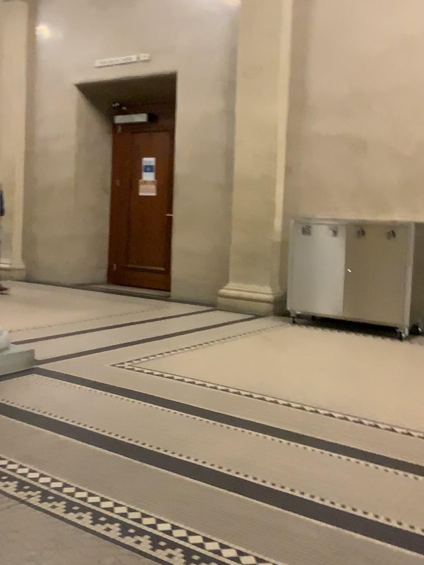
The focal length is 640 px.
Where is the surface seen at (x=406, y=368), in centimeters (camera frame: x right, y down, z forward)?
(132, 58, 437)

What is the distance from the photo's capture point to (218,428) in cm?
301

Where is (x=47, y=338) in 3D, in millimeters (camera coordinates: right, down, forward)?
(-1190, 406, 4667)

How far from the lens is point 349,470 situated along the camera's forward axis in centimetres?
258

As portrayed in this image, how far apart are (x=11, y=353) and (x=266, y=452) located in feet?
6.28

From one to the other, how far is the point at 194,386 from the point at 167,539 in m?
1.72

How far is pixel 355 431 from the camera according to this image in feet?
10.1

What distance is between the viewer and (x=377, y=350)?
4.88 meters

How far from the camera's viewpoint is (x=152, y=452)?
2.67m

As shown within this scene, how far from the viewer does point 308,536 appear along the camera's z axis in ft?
6.73

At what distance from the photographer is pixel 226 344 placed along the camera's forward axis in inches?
189

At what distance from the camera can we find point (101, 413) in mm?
3132

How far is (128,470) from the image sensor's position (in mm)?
2476

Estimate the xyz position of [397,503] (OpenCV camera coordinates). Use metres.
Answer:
(0.66, 0.78, 2.30)
